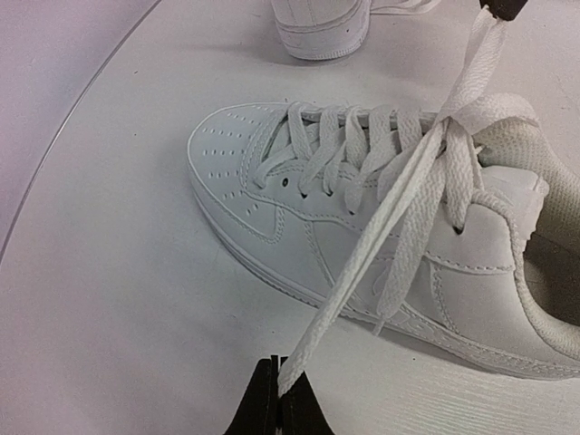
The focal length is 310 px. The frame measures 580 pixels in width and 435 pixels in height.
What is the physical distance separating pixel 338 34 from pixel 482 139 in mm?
184

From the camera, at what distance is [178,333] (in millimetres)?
198

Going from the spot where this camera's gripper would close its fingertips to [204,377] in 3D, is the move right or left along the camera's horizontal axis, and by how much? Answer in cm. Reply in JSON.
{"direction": "left", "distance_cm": 5.3}

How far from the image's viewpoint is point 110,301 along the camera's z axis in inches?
8.91

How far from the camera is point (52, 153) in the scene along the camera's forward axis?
1.129 ft

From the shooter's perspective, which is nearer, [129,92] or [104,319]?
[104,319]

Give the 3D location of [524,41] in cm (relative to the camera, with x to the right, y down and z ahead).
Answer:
(22.9, -16.2, 19.8)

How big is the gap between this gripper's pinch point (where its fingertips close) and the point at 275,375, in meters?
0.014

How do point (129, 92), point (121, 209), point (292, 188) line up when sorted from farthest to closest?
point (129, 92) > point (121, 209) > point (292, 188)

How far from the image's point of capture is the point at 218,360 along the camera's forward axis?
18.4 cm

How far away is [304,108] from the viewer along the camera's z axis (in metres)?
0.140

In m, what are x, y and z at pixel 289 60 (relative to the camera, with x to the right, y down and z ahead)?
(0.007, -0.140, 0.261)

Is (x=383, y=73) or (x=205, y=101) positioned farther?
(x=205, y=101)

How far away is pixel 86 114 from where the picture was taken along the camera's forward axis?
34.5 centimetres

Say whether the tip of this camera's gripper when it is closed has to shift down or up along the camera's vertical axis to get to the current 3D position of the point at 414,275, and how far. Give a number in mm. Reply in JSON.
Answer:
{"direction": "up", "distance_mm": 31}

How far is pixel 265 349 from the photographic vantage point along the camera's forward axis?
179 mm

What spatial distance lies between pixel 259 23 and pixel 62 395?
438 millimetres

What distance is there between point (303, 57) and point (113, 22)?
1.267 feet

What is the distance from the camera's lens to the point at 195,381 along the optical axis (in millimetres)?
183

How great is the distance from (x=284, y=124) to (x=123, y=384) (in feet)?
0.738

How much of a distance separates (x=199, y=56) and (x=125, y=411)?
35.3 cm

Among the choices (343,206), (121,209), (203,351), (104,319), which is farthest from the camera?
(121,209)

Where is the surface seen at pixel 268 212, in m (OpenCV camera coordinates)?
(-0.006, 0.000, 0.145)

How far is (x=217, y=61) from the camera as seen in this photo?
29.1 centimetres

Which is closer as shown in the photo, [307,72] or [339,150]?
[339,150]

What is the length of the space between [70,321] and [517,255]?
32.7 cm

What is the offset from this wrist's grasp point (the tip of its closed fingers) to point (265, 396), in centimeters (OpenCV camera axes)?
(-0.5, -0.5, -2.5)
